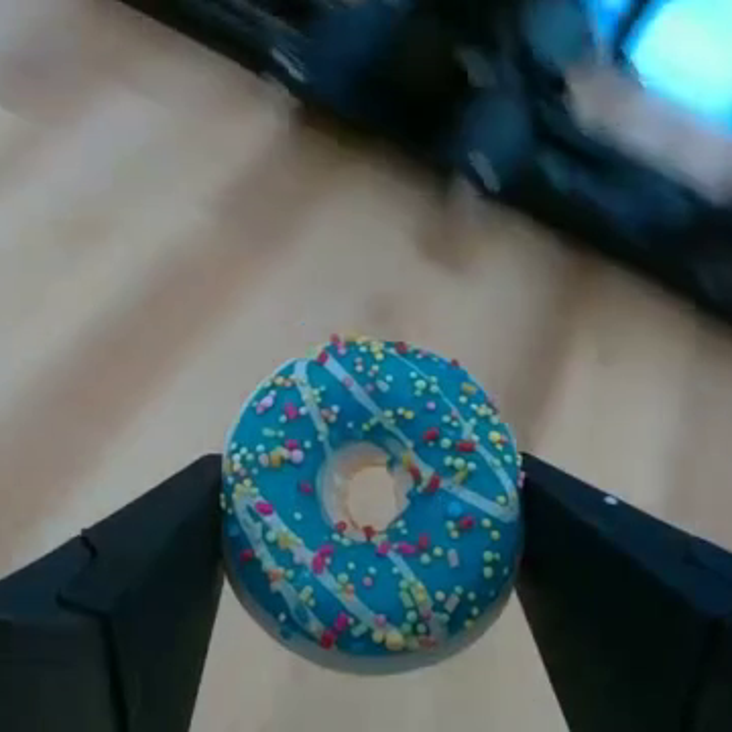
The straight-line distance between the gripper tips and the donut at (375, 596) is 3.1cm.
